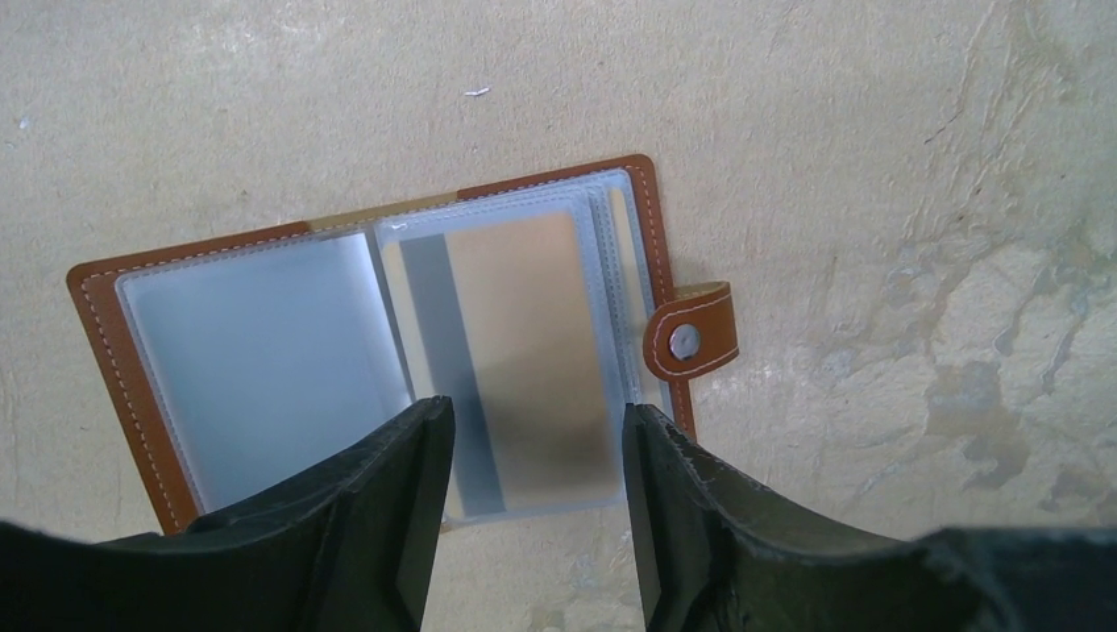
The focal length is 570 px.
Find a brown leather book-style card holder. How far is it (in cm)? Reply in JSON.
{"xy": [486, 295], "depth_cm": 16.2}
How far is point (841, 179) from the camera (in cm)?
17.1
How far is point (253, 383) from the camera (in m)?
0.17
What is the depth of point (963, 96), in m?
0.17
